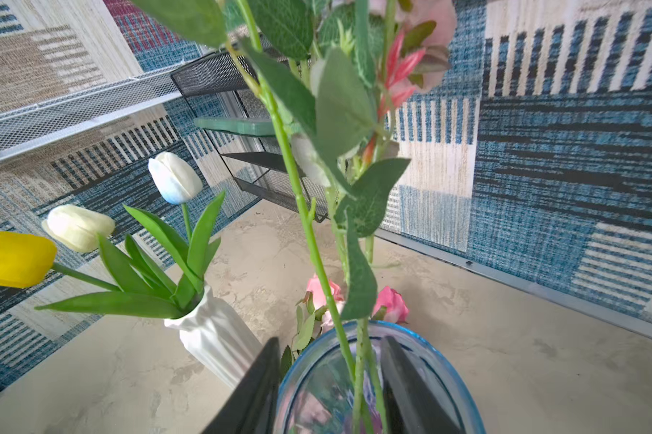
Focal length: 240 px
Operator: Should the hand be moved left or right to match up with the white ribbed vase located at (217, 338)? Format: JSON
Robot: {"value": "left"}
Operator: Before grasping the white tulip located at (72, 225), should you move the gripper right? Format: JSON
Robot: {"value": false}
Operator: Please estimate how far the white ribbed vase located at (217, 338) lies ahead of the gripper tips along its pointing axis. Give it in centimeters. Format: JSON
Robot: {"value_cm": 12.3}
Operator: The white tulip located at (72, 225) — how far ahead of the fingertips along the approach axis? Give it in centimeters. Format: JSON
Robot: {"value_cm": 11.8}
